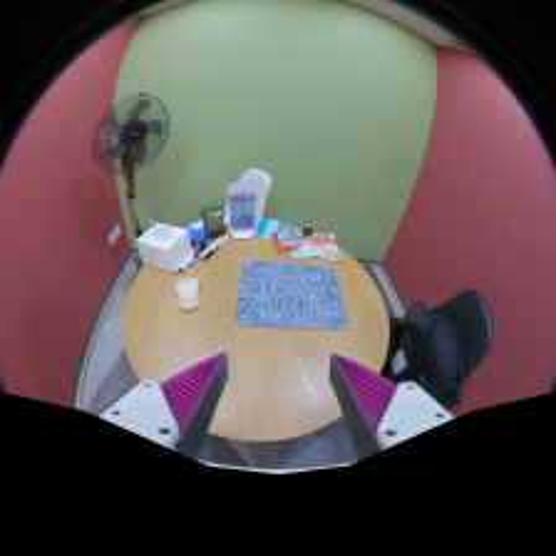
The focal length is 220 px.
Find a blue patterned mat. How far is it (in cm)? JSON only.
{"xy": [296, 299], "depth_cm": 60.7}
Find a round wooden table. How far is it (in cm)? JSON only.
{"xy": [224, 336], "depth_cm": 49.5}
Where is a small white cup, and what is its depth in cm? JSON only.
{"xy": [187, 291], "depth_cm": 53.1}
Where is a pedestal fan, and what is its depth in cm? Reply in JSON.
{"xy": [130, 135], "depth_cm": 65.1}
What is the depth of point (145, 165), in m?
0.90
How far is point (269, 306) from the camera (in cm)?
57.6
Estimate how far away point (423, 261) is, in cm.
142.6
